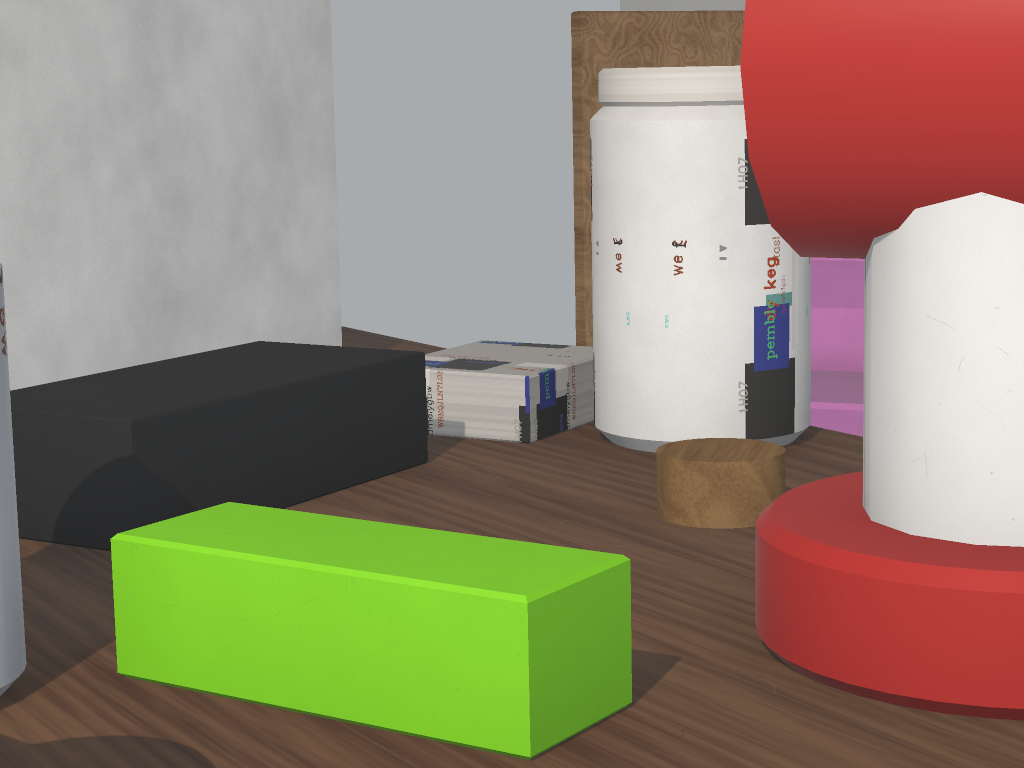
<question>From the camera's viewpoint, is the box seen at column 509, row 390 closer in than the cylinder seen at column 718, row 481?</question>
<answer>No</answer>
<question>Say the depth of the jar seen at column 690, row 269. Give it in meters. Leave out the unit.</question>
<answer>0.758</answer>
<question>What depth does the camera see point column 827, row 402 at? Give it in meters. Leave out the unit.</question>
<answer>2.519</answer>
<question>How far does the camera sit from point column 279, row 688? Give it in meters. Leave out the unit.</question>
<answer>0.472</answer>
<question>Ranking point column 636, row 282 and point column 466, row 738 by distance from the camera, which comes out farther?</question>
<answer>point column 636, row 282</answer>
